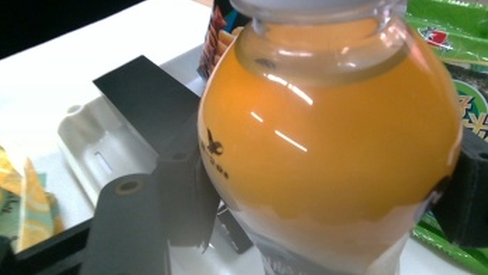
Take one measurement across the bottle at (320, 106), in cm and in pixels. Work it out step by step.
Actual size ≈ 5.7 cm
Edge pixels: (201, 106), (456, 106)
Size in the image = 456 − 201 = 255 px
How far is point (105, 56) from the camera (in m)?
0.406
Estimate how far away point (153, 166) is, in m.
0.251
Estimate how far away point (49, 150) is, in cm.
27.8
